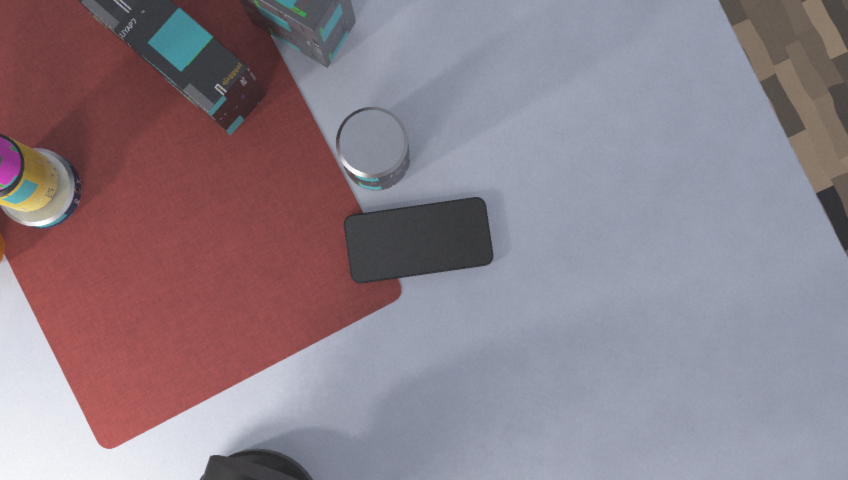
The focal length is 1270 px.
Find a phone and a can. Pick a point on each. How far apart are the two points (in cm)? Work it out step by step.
Phone: pixel (418, 240), depth: about 138.9 cm
Can: pixel (373, 148), depth: about 129.6 cm
Difference in the image plane: about 10.4 cm
Depth difference = 138.9 - 129.6 = 9.3 cm
Straight-line distance = sqrt(difference in the image plane^2 + depth difference^2) = sqrt(10.4^2 + 9.3^2) = 14.0 cm
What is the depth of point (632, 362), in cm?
138.5
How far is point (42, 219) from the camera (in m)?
1.37
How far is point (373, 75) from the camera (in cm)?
141.5
